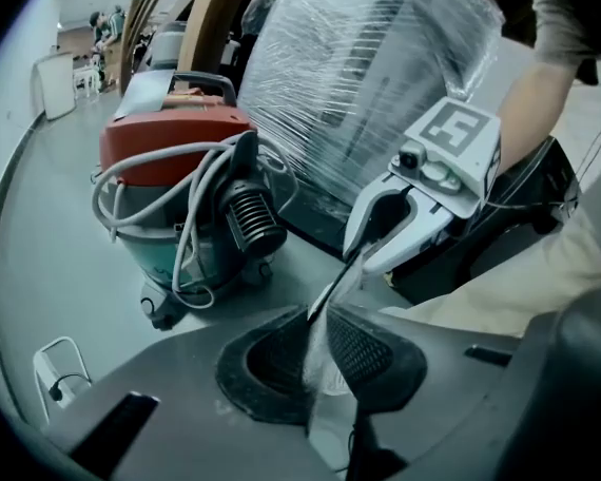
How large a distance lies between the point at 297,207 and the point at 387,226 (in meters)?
0.394

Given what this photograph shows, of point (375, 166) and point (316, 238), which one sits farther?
point (316, 238)

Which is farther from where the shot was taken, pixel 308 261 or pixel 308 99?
pixel 308 261

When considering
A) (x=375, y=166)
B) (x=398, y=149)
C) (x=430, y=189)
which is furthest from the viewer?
(x=375, y=166)

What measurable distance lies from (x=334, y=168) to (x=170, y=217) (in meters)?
0.386

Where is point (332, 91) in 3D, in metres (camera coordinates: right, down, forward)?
(0.069, -0.347, 0.276)

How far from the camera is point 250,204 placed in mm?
144

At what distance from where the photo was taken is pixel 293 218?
0.583 m

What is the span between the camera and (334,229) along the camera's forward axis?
0.542m

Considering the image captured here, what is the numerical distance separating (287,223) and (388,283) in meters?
0.530

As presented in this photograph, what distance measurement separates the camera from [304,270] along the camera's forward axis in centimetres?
56.4

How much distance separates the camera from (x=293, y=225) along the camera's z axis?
1.990 feet

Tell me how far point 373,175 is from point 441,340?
414mm

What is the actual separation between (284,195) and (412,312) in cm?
51.9

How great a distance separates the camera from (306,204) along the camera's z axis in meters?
0.515

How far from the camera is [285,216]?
1.948 feet

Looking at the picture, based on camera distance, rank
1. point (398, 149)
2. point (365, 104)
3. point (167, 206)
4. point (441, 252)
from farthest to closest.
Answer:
point (441, 252) > point (398, 149) > point (365, 104) > point (167, 206)

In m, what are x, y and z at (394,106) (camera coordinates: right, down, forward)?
(0.206, -0.298, 0.247)

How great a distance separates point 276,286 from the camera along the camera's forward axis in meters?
0.498

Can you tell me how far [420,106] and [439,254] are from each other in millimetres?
473

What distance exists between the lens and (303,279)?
54.5 centimetres

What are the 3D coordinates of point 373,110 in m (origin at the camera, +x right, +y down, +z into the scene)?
(0.163, -0.295, 0.272)

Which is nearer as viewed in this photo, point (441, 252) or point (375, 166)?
point (375, 166)
